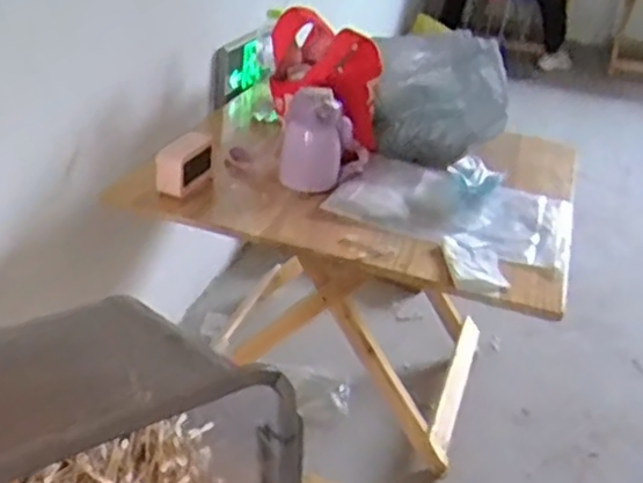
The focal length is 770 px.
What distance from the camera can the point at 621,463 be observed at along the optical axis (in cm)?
167.3

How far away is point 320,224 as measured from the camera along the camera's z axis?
1350 mm

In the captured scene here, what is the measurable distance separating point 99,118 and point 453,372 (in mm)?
945

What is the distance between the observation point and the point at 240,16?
2055mm

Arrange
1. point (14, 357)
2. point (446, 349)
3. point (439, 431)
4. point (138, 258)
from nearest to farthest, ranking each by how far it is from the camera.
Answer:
point (14, 357)
point (138, 258)
point (439, 431)
point (446, 349)

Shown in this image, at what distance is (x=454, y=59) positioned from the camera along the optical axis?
1.583 m

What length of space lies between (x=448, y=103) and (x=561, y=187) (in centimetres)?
31.0

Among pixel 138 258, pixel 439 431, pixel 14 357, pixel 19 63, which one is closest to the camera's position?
pixel 14 357

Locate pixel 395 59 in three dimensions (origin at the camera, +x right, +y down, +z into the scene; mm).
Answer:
(156, -385, 1674)

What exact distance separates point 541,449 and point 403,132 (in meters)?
0.819

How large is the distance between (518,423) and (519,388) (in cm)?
9.4

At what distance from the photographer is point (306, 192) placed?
1.436m

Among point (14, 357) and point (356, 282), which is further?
point (356, 282)

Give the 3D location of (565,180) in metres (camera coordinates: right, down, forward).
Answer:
(0.525, -0.131, 1.702)

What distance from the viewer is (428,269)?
125.8 cm

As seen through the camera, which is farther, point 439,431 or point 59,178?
point 439,431

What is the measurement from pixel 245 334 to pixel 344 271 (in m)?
0.810

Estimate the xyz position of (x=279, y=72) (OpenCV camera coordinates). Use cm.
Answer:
(-8.5, -34.3, 158.9)

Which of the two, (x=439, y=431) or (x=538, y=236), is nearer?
(x=538, y=236)

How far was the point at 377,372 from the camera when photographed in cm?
153.6

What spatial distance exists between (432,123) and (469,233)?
358 millimetres

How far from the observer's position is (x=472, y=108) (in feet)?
5.339

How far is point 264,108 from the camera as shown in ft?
5.847
